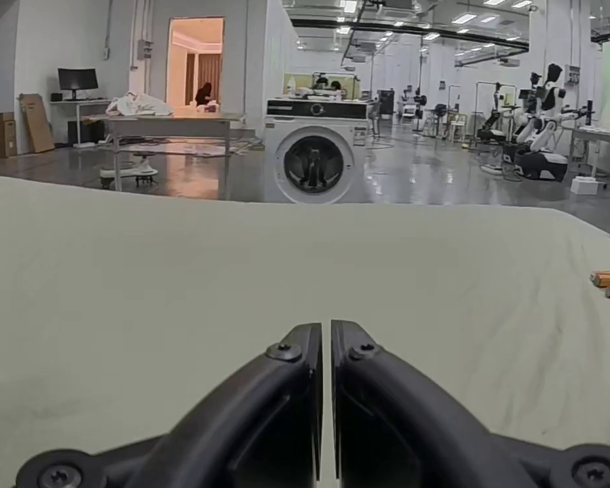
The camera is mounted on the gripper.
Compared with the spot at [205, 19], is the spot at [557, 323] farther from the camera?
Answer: no
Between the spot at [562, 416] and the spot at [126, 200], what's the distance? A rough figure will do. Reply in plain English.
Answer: Around 1050 mm, point to point.
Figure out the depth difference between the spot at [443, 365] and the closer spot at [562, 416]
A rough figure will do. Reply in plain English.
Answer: My estimate is 106 mm.
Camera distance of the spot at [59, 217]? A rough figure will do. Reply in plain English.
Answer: I'd say 800 mm.
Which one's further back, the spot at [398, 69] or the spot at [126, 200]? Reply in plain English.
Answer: The more distant is the spot at [398, 69].
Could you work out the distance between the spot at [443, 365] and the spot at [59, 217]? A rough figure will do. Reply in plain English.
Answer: It's about 879 mm.
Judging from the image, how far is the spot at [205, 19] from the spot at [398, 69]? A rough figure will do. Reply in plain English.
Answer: That's roughly 4197 mm.
